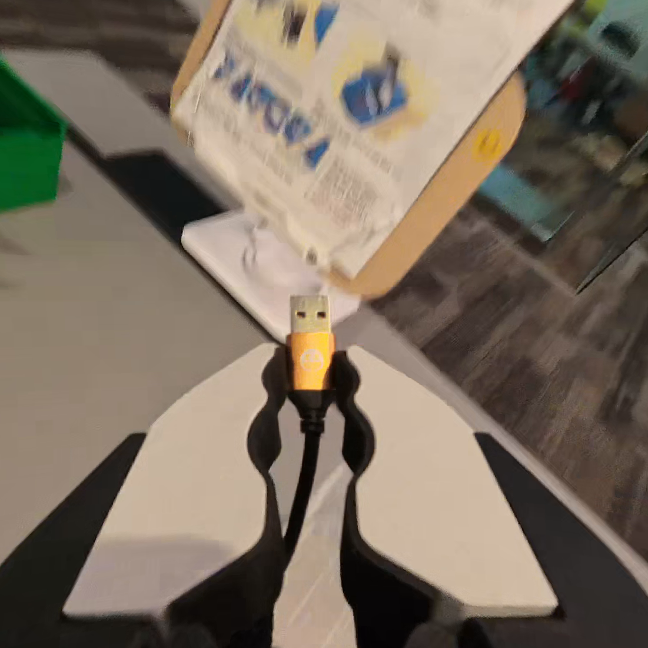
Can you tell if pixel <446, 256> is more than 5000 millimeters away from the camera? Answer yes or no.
no
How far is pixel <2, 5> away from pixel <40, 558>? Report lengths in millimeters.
Estimated: 3154 millimeters.
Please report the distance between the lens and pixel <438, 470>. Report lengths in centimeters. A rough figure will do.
That's 8 centimeters.
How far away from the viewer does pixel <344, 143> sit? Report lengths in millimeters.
It's roughly 476 millimeters from the lens.
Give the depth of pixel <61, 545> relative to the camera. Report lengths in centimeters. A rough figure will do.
Pixel <61, 545> sits about 7 centimeters away.
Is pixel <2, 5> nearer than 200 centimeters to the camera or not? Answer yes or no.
no
